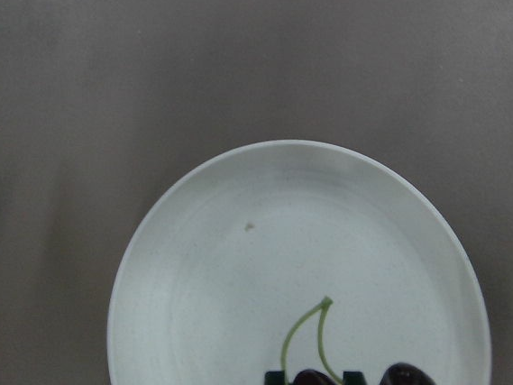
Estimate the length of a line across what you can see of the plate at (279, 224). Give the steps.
Actual size ≈ 18.7 cm
Edge pixels: (122, 262), (469, 262)
Size in pixels = 469 - 122 = 347 px
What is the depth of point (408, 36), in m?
0.269
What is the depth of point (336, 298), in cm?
23.7
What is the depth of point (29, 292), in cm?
27.5
